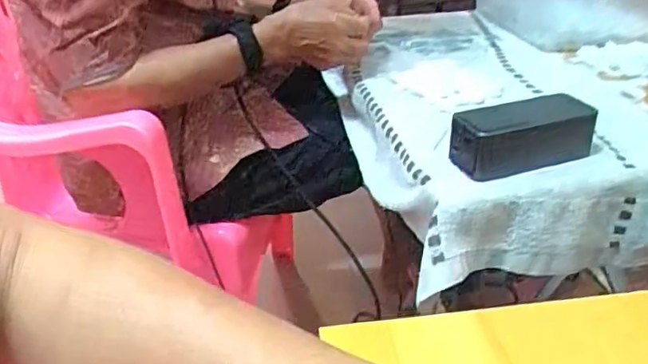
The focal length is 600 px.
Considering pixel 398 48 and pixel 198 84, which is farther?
pixel 398 48

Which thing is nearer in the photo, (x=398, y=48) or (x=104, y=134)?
(x=104, y=134)

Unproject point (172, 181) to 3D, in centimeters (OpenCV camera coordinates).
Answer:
(-19.2, -0.1, 75.4)

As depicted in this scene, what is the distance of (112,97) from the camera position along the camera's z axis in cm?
69.6

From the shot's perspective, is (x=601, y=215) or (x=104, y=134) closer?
(x=601, y=215)

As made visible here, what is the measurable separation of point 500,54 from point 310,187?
1.008 feet

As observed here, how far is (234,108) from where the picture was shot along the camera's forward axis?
2.461 ft

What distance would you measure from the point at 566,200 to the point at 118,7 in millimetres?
506

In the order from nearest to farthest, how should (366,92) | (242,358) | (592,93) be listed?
(242,358) < (592,93) < (366,92)

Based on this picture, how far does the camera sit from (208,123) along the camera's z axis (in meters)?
0.741

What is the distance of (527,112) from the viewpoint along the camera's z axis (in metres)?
0.529

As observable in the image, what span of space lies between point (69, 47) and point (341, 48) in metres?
0.306

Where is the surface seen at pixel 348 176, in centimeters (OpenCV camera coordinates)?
(3.3, -0.8, 80.2)

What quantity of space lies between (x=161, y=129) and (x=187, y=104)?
4.4 centimetres

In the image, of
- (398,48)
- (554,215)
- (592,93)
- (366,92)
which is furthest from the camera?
(398,48)

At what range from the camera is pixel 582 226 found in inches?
20.42

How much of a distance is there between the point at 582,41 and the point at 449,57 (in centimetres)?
16.8

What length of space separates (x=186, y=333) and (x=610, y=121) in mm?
514

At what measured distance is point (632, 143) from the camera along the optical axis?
562mm

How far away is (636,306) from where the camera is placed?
1.251 feet

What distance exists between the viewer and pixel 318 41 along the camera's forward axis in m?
0.703

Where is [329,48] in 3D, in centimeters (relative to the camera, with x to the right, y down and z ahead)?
(0.7, -15.9, 70.7)

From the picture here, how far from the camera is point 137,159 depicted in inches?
27.25
